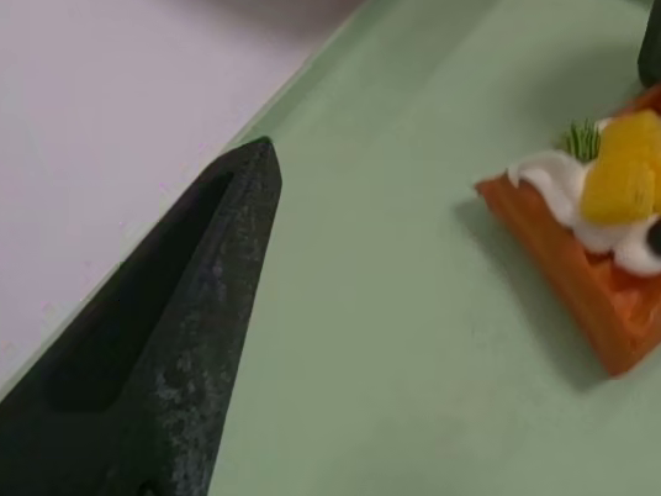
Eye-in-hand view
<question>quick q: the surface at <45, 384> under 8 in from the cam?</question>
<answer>yes</answer>
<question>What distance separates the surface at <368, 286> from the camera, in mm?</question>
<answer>299</answer>
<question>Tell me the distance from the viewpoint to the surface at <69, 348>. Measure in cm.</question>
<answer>8.8</answer>
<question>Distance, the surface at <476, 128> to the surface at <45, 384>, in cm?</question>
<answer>25.3</answer>
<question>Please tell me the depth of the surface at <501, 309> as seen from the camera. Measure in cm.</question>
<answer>28.5</answer>
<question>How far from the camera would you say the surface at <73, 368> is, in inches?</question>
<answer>3.4</answer>
